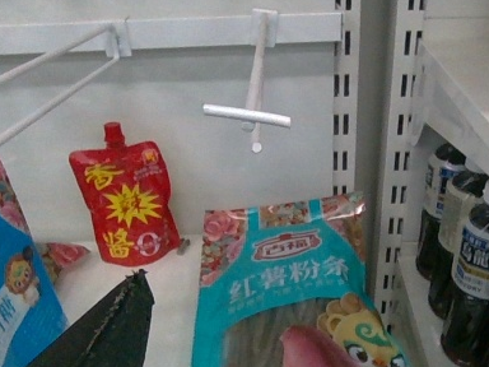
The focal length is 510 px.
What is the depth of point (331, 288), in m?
0.49
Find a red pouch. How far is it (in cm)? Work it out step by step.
Position in the image: (125, 196)
Edges: (87, 207), (169, 179)
Apparent size = sqrt((169 - 87)**2 + (207 - 179)**2) = 87 px
Real size ~ 9.4 cm
Depth = focal length * real size / apparent size = 510 * 9.4 / 87 = 55.1 cm
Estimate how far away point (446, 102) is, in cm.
46.0
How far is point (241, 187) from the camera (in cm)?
63.1
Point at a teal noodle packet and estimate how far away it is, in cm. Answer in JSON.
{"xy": [313, 361], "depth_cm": 41.6}
